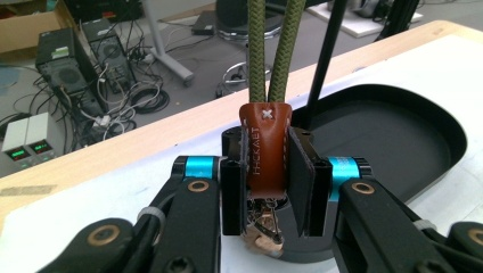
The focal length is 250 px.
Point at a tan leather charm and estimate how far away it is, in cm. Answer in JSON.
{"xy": [265, 116], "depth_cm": 8.3}
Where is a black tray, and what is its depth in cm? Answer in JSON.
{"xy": [377, 123], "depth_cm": 33.5}
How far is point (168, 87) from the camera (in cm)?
159.3
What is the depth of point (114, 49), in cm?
137.7
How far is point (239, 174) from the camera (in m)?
0.073
